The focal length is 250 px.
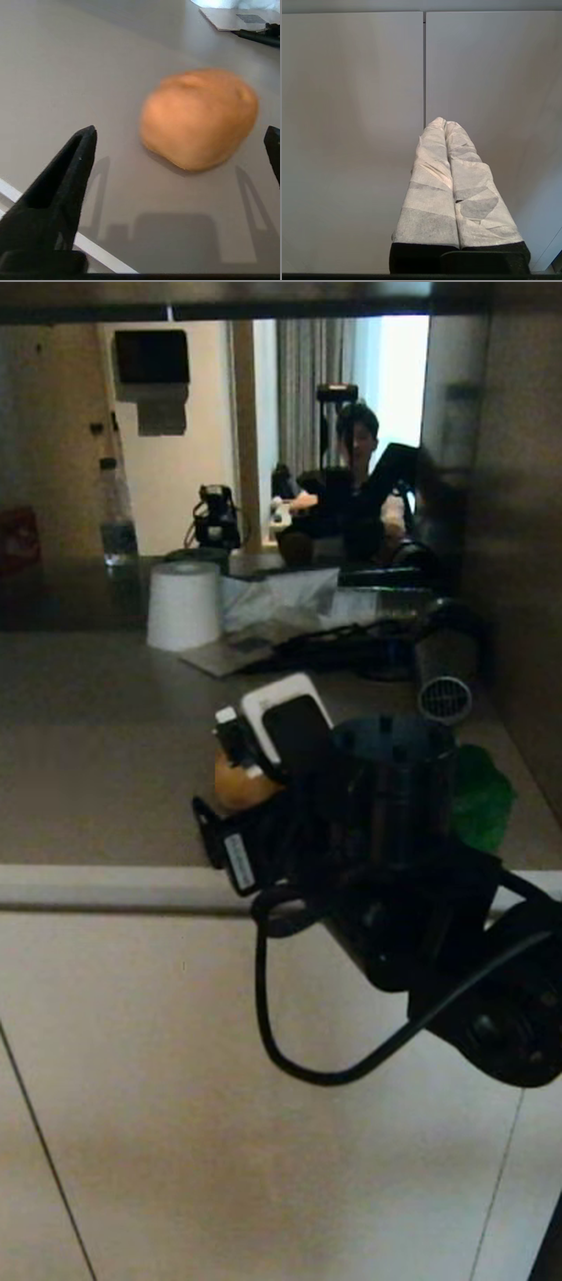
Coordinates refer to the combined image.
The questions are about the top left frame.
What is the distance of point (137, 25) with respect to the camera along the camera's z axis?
0.265 metres

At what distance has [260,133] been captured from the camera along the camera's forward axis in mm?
177

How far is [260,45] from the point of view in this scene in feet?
0.906

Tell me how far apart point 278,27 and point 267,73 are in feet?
0.301

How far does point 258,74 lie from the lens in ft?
0.757

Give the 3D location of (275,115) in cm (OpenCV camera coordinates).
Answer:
(10.7, -2.0, 19.2)

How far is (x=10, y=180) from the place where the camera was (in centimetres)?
13.1

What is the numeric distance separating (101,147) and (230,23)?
0.249 m

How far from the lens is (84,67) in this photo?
0.205 meters

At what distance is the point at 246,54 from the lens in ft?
0.837

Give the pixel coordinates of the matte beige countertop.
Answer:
(8, 77)

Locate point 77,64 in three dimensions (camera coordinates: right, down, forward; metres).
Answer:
(-0.050, -0.061, 0.206)

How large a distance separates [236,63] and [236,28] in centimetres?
8.1

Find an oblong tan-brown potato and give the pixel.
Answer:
(198, 117)

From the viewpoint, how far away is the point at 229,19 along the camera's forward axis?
30.7 cm
